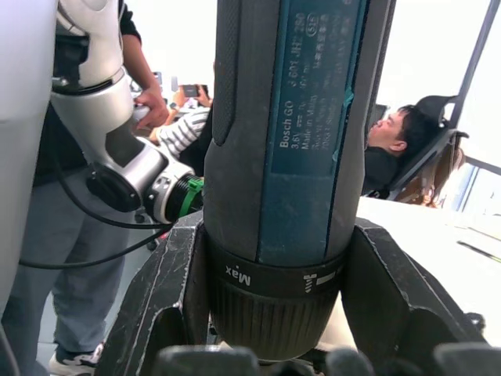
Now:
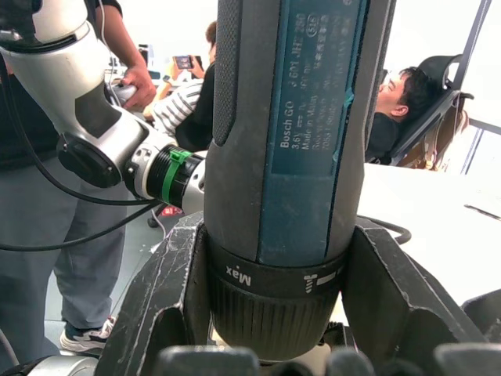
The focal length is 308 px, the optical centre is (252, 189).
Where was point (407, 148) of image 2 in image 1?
[405, 182]
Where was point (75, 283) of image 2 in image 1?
[71, 304]
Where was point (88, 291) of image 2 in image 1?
[83, 313]
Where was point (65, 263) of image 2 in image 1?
[64, 283]
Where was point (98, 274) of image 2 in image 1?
[95, 296]
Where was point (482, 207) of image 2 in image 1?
[475, 245]
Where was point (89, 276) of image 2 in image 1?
[86, 298]
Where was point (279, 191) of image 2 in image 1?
moved
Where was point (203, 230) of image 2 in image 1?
on the gripper
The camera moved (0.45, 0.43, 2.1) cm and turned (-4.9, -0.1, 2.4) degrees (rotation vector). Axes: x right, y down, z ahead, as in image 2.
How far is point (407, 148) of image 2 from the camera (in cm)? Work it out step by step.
Same point in image 1: (405, 182)
Lens distortion: small
Without the rotation = (405, 182) rotated by (4.9, 0.1, -2.4) degrees = (406, 149)
Disparity in x = 406 - 407 = -1 px, too small to triangulate
Estimated depth ≈ 118.4 cm
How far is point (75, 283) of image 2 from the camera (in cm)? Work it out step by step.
Same point in image 1: (71, 304)
Lens distortion: small
Without the rotation = (71, 304) rotated by (4.9, 0.1, -2.4) degrees = (81, 282)
Disparity in x = 81 - 75 = 6 px, too small to triangulate
Estimated depth ≈ 82.1 cm
